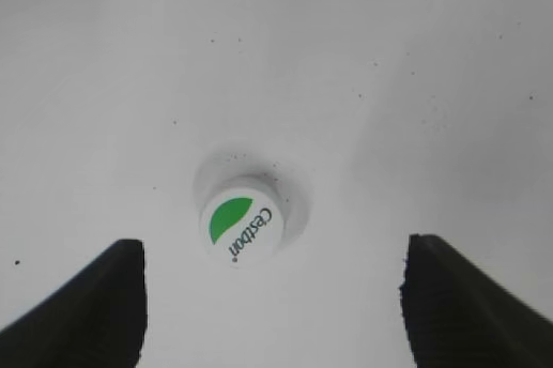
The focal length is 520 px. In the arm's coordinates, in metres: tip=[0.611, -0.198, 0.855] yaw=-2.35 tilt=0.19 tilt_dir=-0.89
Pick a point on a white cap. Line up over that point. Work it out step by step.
White cap: pixel (242, 218)
Where the gripper would land: (271, 194)
Gap right in the picture ≈ -0.010 m
Gap up in the picture ≈ -0.008 m
Picture right, in the arm's axes = (cos(yaw), sin(yaw)) = (cos(-2.35), sin(-2.35)) = (-0.703, -0.711)
Picture up, in the arm's axes = (-sin(yaw), cos(yaw)) = (0.711, -0.703)
Move = gap right · picture right + gap up · picture up = -0.010 · (-0.703, -0.711) + (-0.008) · (0.711, -0.703) = (0.001, 0.013) m
Goal = tip + move = (0.611, -0.198) + (0.001, 0.013) = (0.612, -0.185) m
Distance to move = √(0.001² + 0.013²) = 0.013 m
Lined up already (within 0.02 m)? 0.013 < 0.02, so yes
